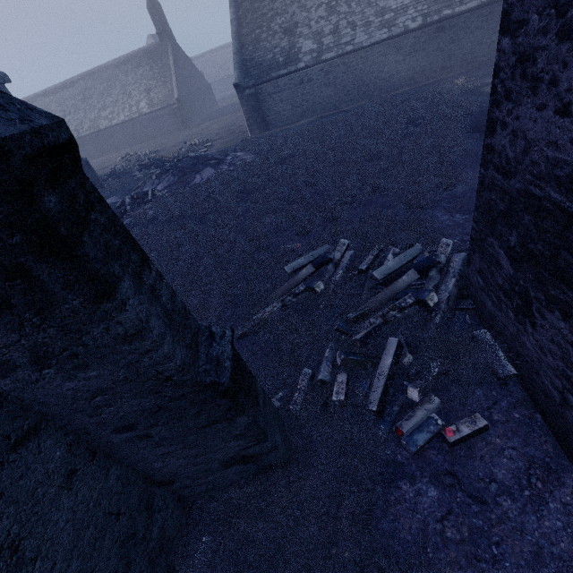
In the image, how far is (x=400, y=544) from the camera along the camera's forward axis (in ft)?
9.50

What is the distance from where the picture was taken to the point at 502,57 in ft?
9.32

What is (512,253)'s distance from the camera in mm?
3256

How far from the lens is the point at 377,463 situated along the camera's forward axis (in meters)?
3.48

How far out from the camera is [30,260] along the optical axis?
1394mm

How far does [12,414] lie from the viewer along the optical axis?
1.88 metres

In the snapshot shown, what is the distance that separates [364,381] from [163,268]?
6.37 metres

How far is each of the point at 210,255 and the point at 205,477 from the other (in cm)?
594

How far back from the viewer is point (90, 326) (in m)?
1.68

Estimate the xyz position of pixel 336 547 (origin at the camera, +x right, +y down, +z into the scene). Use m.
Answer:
(0.49, 2.59, 2.85)

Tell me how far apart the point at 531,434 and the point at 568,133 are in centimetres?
312

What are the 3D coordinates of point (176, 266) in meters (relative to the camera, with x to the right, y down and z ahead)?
(-3.14, -0.58, 8.20)

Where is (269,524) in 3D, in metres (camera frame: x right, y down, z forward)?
(-0.18, 2.51, 3.02)

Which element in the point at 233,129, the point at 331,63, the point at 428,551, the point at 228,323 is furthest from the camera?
the point at 233,129

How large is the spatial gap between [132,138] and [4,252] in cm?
4470

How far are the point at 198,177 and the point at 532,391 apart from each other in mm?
15470

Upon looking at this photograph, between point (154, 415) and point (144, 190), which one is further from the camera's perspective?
point (144, 190)

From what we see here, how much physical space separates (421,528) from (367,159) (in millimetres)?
10031

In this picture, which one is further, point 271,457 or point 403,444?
point 403,444

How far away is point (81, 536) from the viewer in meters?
2.17

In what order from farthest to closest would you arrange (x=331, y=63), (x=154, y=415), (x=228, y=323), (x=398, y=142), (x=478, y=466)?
(x=331, y=63)
(x=398, y=142)
(x=228, y=323)
(x=478, y=466)
(x=154, y=415)

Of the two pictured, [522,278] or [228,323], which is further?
[228,323]

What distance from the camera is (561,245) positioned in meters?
2.48
